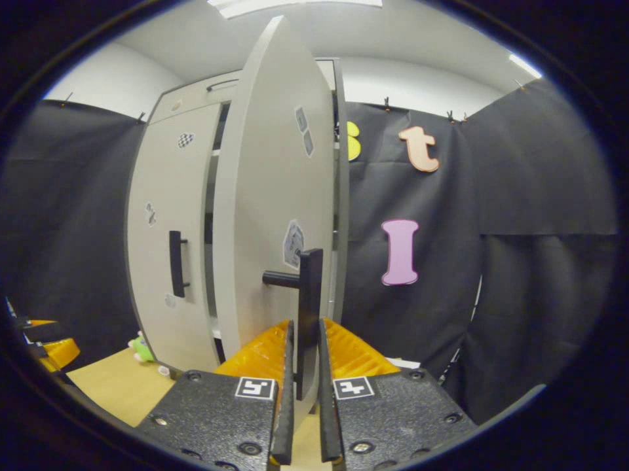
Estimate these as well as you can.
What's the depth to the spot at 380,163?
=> Roughly 868 mm.
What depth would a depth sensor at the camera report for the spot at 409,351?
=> Roughly 872 mm.
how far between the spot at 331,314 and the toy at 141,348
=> Roughly 798 mm.
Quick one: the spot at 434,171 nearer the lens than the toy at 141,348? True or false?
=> False.
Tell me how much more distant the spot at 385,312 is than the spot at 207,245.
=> Roughly 484 mm.
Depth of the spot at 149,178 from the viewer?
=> Roughly 373 mm.
